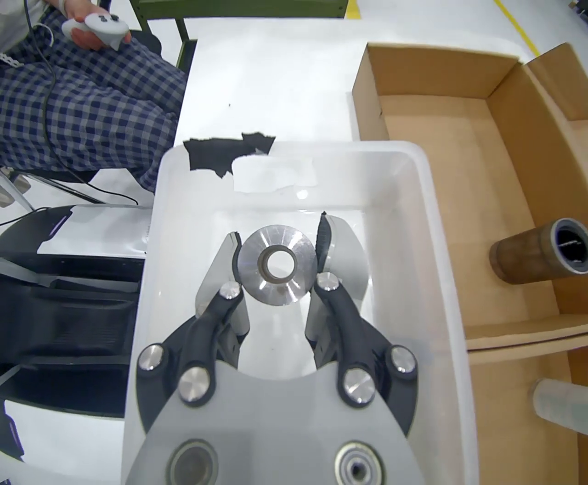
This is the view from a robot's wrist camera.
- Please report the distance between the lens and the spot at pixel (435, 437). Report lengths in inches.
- Roughly 5.0 inches from the viewpoint.
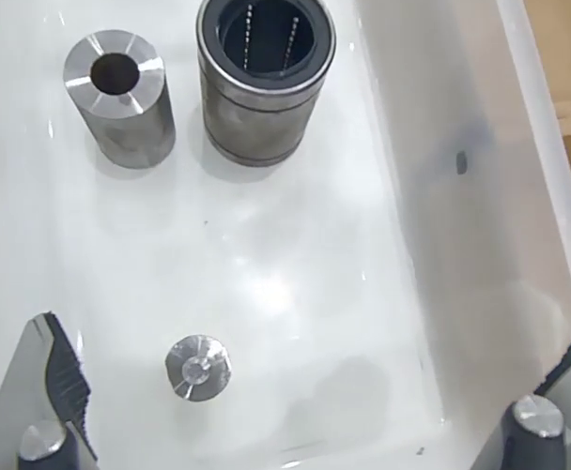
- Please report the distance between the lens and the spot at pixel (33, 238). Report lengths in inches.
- Roughly 8.2 inches from the viewpoint.
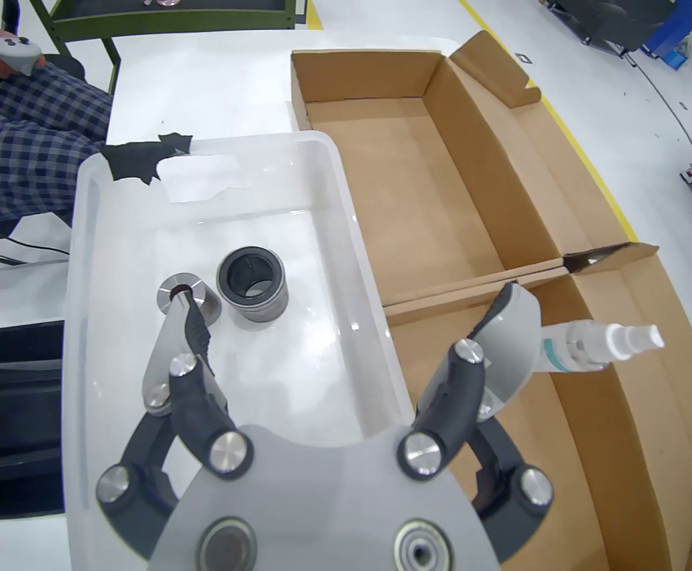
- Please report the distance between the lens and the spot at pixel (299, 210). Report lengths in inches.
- Roughly 11.7 inches from the viewpoint.
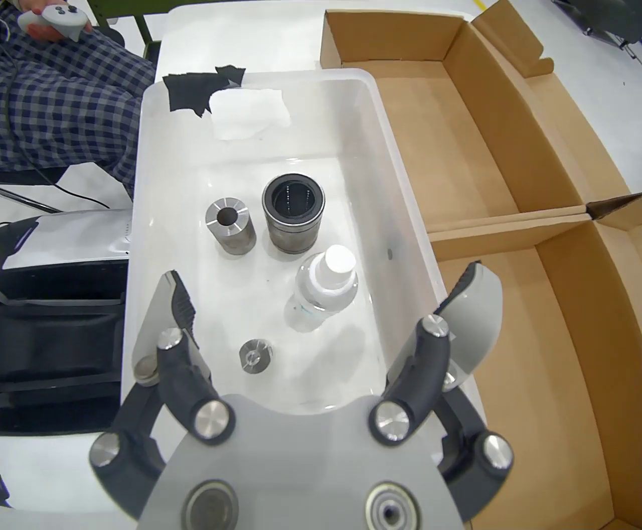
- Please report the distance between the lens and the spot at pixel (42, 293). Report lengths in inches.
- Roughly 20.1 inches from the viewpoint.
